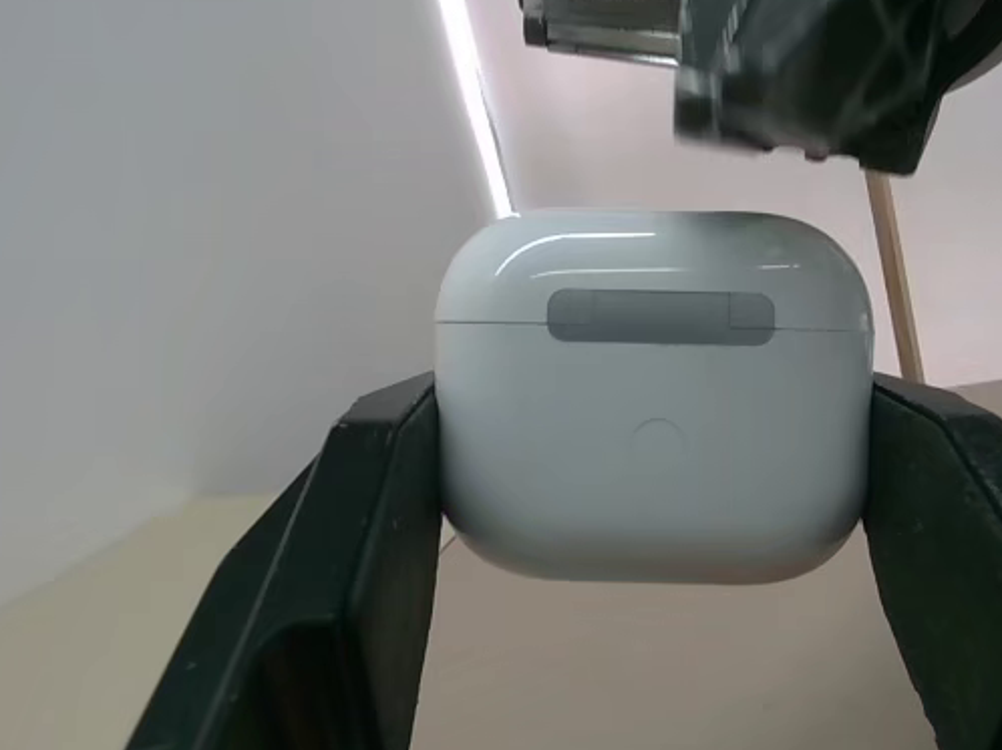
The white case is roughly 4.8 cm across.
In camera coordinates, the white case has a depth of 8.7 cm.
